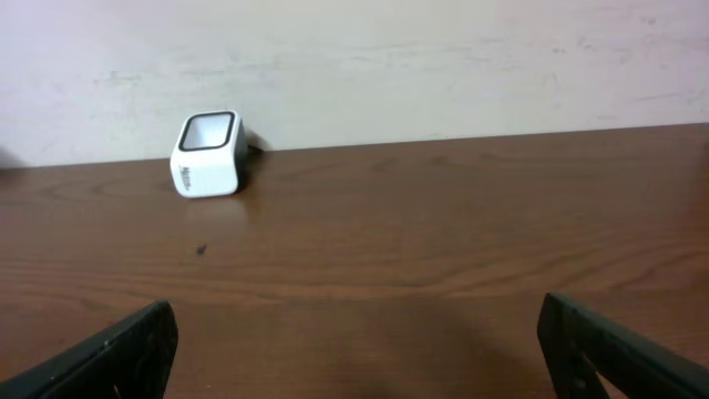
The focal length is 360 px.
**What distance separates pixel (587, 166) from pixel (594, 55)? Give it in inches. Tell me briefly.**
A straight line from pixel (587, 166) to pixel (594, 55) would be 7.0 inches long.

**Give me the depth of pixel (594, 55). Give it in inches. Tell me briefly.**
Along the camera's viewing axis, pixel (594, 55) is 20.8 inches out.

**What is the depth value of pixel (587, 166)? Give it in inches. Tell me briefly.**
The z-distance from the camera to pixel (587, 166) is 19.2 inches.

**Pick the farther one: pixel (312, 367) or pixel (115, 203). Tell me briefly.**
Of pixel (312, 367) and pixel (115, 203), the one farther from the camera is pixel (115, 203).

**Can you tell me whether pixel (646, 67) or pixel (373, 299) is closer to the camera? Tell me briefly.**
Of pixel (646, 67) and pixel (373, 299), the shallower in depth is pixel (373, 299).

